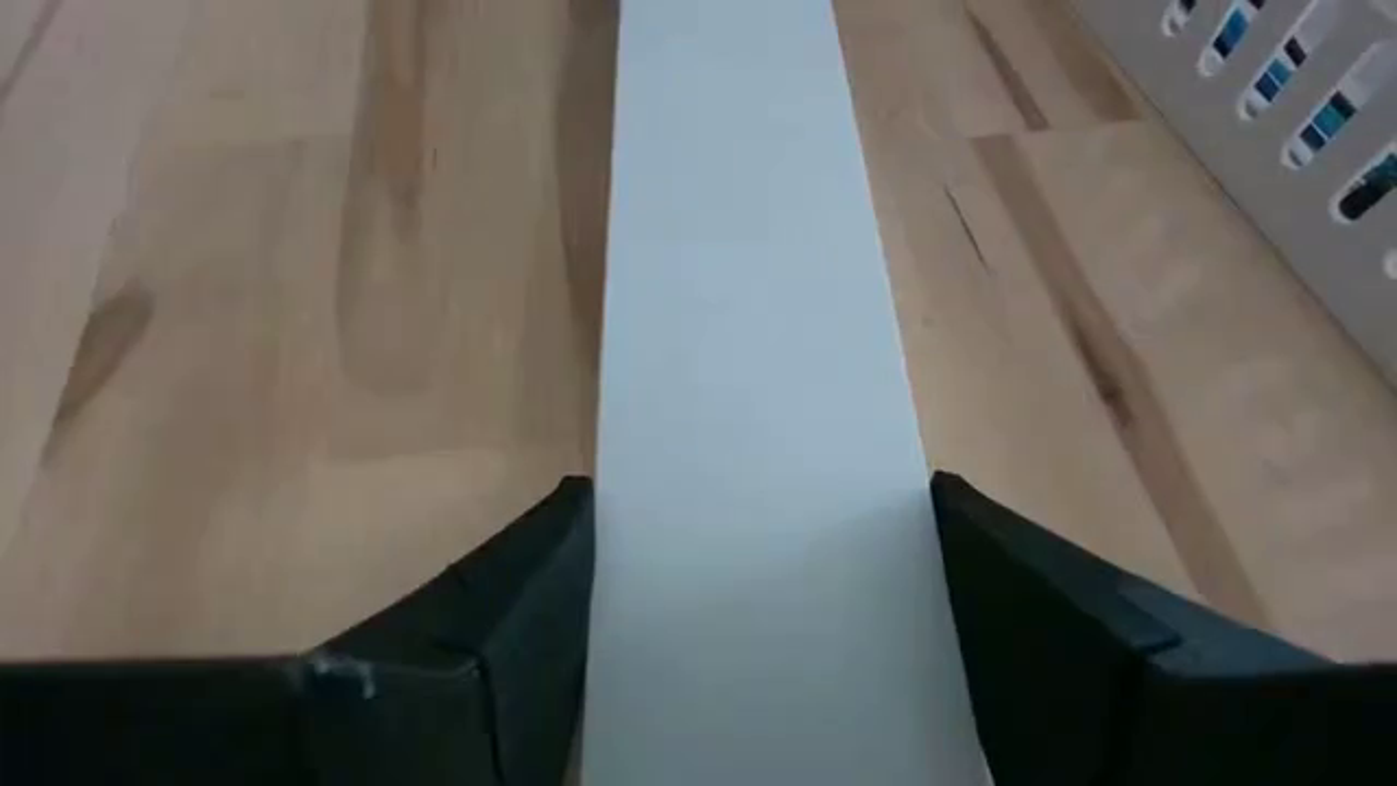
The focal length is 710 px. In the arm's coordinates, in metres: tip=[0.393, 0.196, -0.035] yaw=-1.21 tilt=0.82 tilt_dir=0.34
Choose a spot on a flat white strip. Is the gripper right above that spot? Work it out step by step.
Flat white strip: at (751, 437)
Going straight down, the gripper lands at: (768, 516)
Gap right in the picture ~ -0.003 m
Gap up in the picture ~ 0.008 m
Picture right, in the arm's axes = (cos(yaw), sin(yaw)) = (cos(-1.21), sin(-1.21)) = (0.353, -0.936)
Picture up, in the arm's axes = (-sin(yaw), cos(yaw)) = (0.936, 0.353)
Move = gap right * picture right + gap up * picture up = -0.003 * (0.353, -0.936) + 0.008 * (0.936, 0.353) = (0.006, 0.006) m
New position = tip + move = (0.393, 0.196) + (0.006, 0.006) = (0.399, 0.202) m
Length of the move = sqrt(0.006**2 + 0.006**2) = 0.008 m
Lined up (within 0.02 m)? 0.008 < 0.02, so yes
